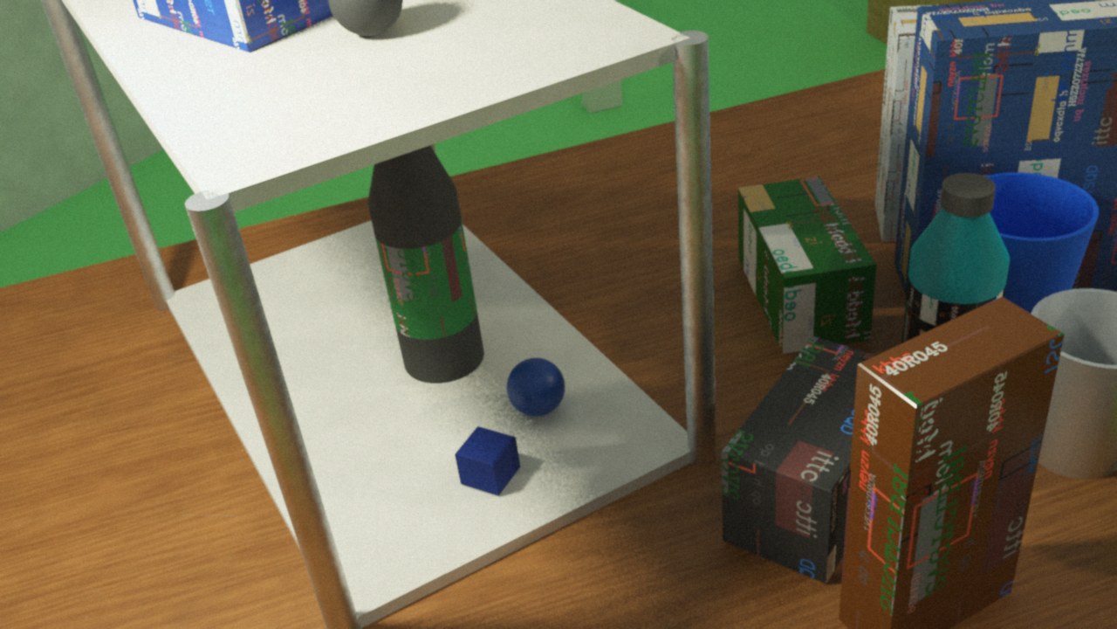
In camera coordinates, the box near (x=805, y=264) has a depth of 78.6 centimetres.
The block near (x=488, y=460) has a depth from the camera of 69.8 centimetres.
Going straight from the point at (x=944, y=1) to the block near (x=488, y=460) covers 238.6 centimetres.
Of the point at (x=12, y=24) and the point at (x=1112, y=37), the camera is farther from the point at (x=12, y=24).
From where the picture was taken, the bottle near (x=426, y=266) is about 75.3 centimetres away.
